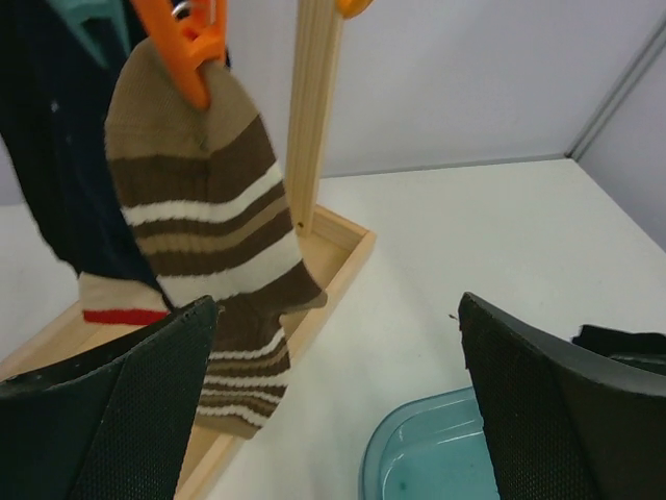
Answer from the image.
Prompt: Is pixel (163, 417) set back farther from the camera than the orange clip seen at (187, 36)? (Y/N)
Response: N.

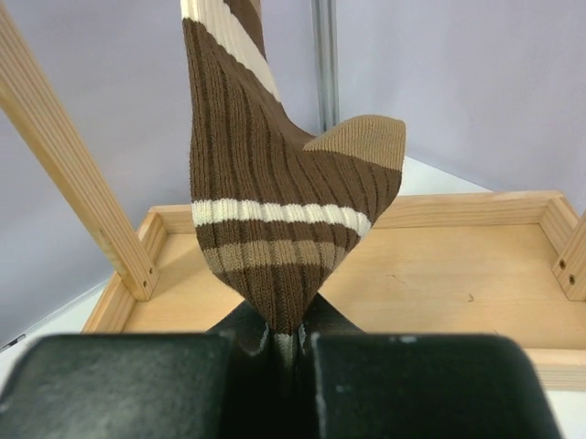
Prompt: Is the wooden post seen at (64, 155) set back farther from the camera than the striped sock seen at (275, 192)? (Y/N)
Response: Y.

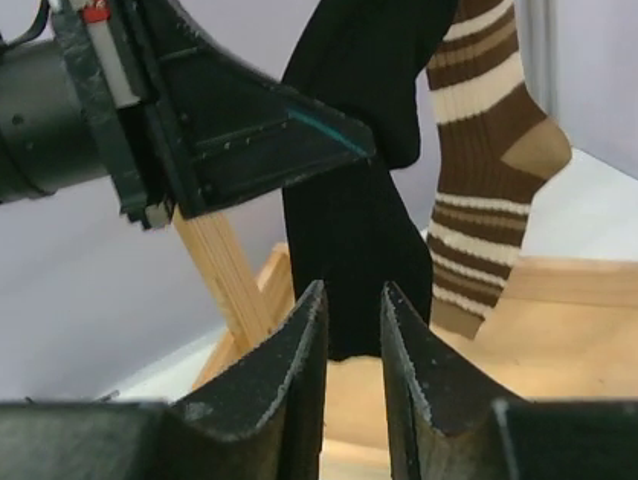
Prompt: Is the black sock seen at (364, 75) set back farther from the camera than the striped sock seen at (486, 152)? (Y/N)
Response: N.

